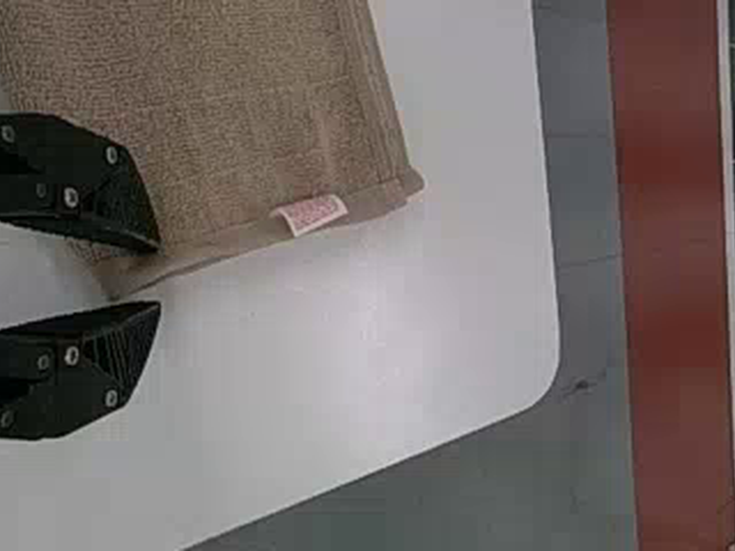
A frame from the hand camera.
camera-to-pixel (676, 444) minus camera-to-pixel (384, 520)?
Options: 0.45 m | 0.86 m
0.86 m
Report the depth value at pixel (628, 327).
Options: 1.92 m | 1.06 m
1.92 m
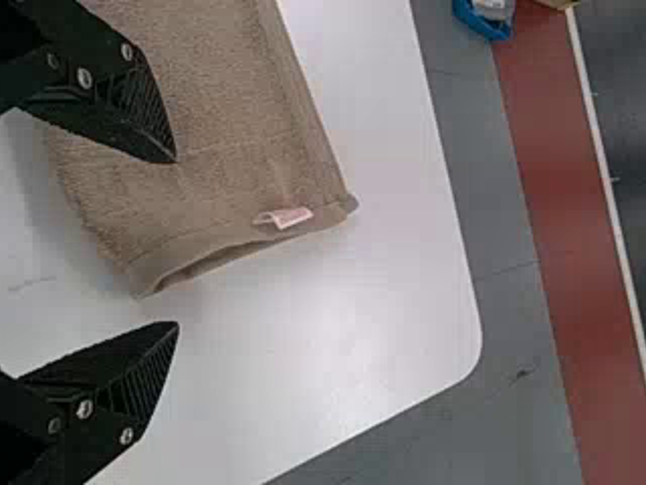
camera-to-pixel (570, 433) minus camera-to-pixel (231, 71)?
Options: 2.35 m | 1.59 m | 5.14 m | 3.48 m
1.59 m
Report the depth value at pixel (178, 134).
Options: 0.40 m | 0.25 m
0.25 m
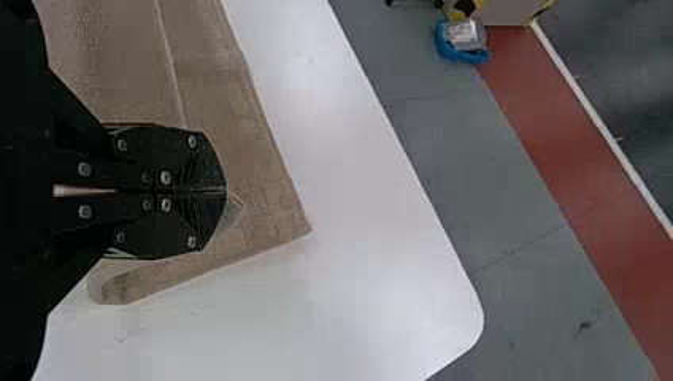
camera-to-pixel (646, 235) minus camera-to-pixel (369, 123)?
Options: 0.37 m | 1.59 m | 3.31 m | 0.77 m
1.59 m
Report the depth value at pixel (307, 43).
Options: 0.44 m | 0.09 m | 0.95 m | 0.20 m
0.44 m
